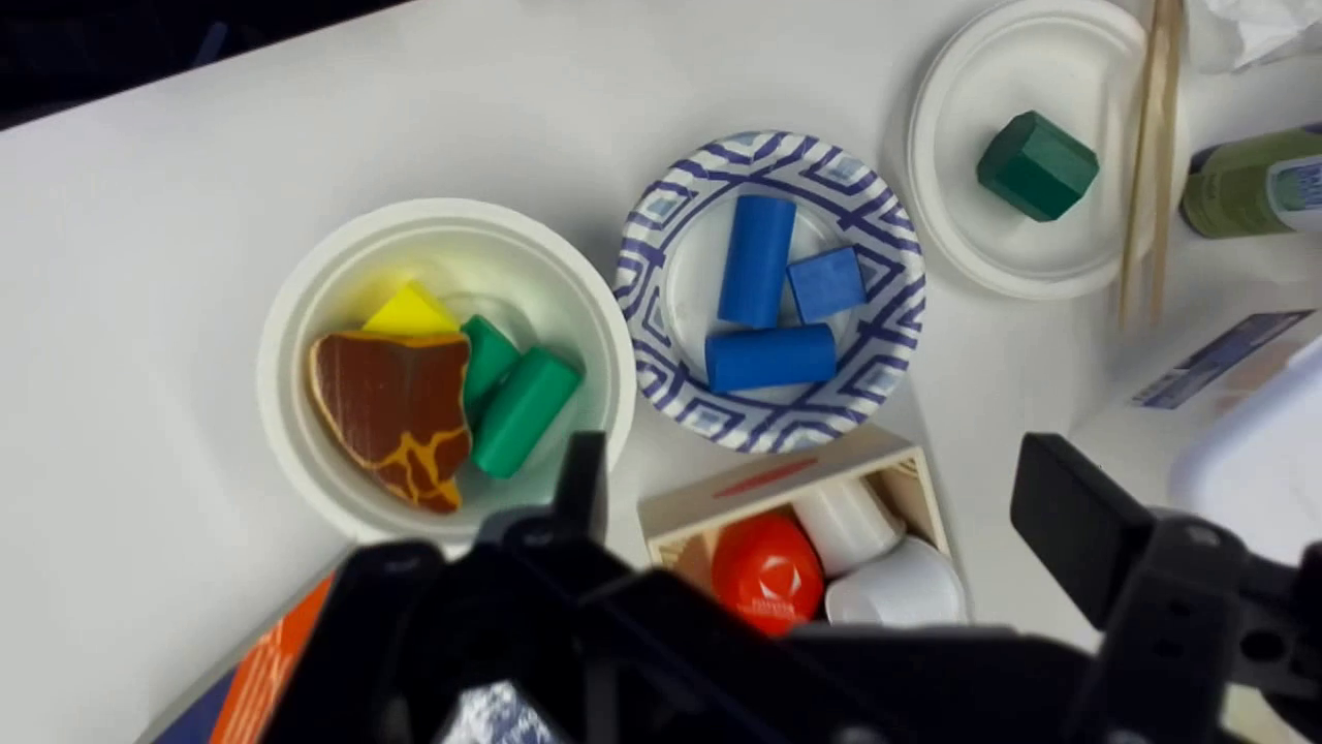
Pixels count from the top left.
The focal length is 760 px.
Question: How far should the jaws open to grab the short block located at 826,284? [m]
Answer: 0.036 m

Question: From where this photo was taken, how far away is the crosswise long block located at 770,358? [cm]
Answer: 37.8 cm

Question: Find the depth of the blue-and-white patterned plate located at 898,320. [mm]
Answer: 382 mm

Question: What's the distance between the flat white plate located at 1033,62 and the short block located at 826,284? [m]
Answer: 0.160 m

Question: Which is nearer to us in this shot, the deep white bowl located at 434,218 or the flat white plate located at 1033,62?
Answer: the deep white bowl

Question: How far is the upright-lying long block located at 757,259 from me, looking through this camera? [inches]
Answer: 14.7 in

